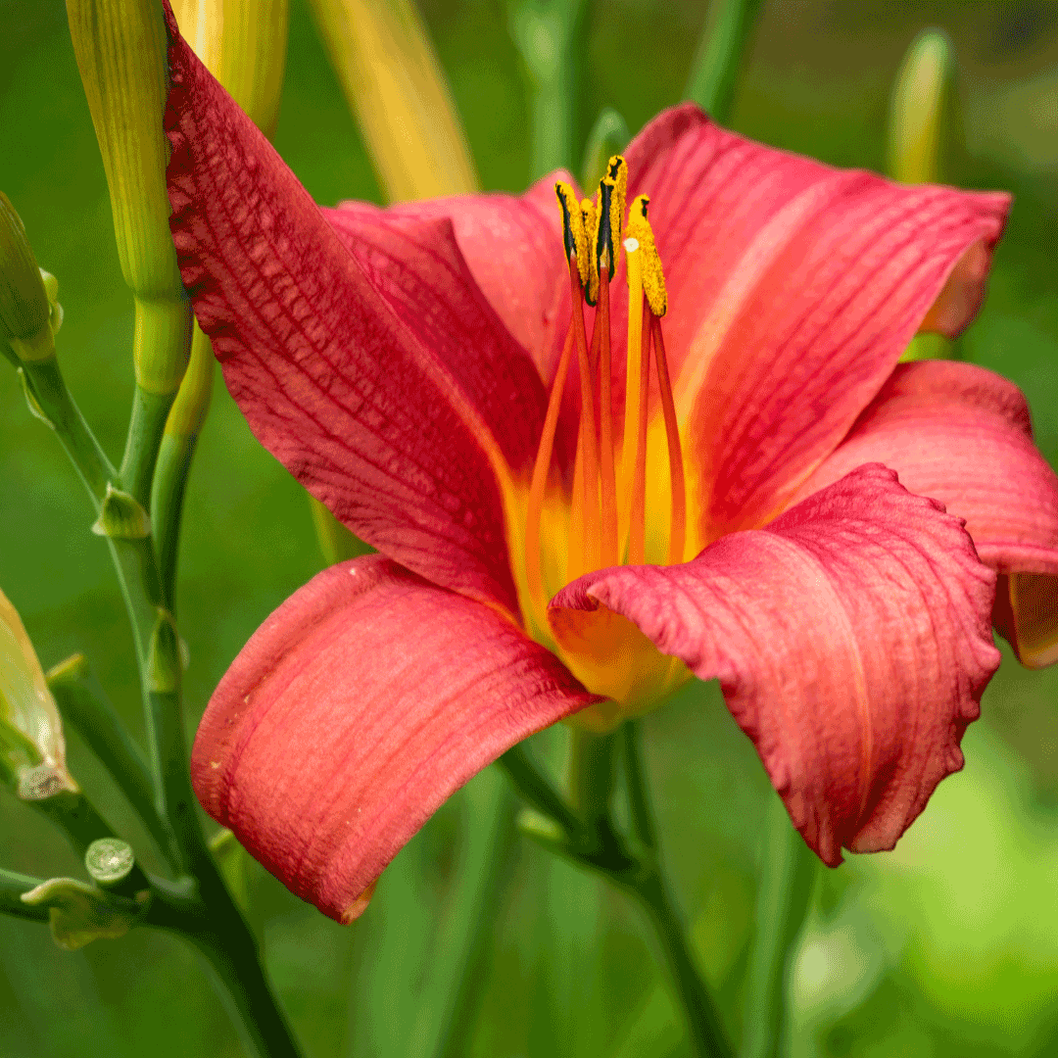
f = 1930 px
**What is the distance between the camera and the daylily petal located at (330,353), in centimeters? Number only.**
20.0

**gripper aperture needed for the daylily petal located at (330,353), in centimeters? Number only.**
2.6

